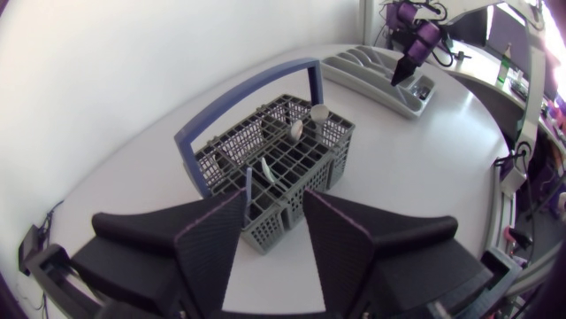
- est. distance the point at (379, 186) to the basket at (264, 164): 9.3in
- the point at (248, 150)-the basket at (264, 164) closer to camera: The basket at (264, 164)
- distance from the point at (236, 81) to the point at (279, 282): 24.8in
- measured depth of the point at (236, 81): 26.9in
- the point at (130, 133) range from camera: 21.2in
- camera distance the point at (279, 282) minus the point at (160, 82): -12.0in
